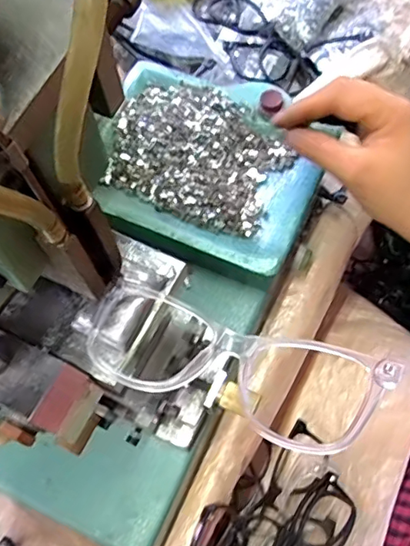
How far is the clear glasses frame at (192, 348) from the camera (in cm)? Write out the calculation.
Endpoints: (91, 330), (372, 414)
True size ≈ 12.7 cm
Apparent size = √((372 - 91)² + (414 - 330)²) = 293 px
Focal length ≈ 540 px
Depth = focal length × true size / apparent size = 540 × 12.7 / 293 = 23.4 cm
